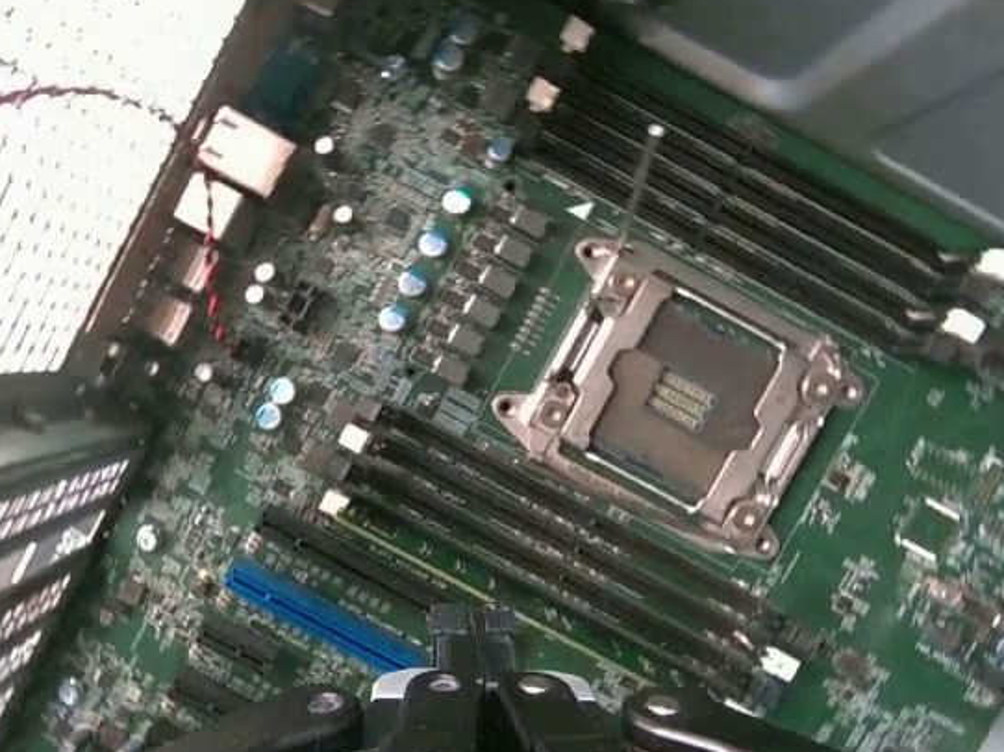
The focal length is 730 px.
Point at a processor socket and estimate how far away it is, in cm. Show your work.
Location: (678, 402)
Opposite edges: (563, 339), (799, 462)
Apparent size = sqrt((799 - 563)^2 + (462 - 339)^2) = 266 px
Actual size ≈ 8.5 cm
Depth = focal length * actual size / apparent size = 730 * 8.5 / 266 = 23.3 cm
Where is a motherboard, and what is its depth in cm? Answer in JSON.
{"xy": [560, 343], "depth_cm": 23.4}
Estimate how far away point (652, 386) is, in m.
0.23
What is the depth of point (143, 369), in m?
0.23
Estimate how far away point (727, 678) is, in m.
0.23
